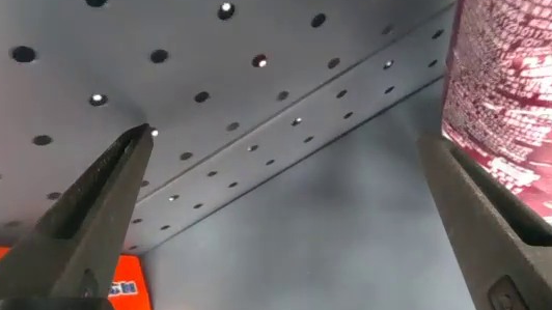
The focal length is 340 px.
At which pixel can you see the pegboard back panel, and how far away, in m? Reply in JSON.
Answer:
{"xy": [185, 61], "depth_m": 0.110}

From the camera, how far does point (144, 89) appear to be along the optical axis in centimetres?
11.2

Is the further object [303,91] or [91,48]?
[303,91]

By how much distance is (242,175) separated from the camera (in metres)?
0.187

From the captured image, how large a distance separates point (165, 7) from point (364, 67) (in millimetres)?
94

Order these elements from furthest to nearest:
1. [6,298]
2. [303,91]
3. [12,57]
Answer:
1. [303,91]
2. [12,57]
3. [6,298]

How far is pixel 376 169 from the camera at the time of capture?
0.189 meters

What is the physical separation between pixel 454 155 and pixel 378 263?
8.4cm

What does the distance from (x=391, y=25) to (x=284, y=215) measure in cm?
11.1

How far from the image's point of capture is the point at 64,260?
6.9cm

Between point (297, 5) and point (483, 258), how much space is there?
91 millimetres

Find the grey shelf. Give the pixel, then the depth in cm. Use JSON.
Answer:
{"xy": [339, 238], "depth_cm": 18.2}

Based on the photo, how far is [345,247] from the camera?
0.591 feet

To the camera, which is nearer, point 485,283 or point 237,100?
point 485,283

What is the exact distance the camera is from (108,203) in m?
0.087

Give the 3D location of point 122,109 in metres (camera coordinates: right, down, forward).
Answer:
(-0.053, -0.016, 0.114)

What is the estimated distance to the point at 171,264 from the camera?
207 mm

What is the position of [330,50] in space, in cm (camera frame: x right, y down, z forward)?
(2.1, -4.1, 13.5)

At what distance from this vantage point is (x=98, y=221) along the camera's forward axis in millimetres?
82
